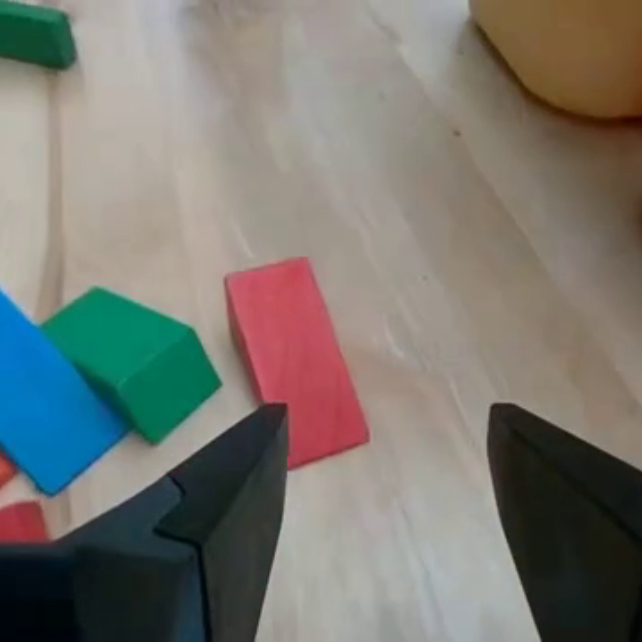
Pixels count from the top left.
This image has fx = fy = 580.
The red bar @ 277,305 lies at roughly 19 cm from the camera.
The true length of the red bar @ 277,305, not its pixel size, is 6 cm.
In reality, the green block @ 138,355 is 3 cm wide.
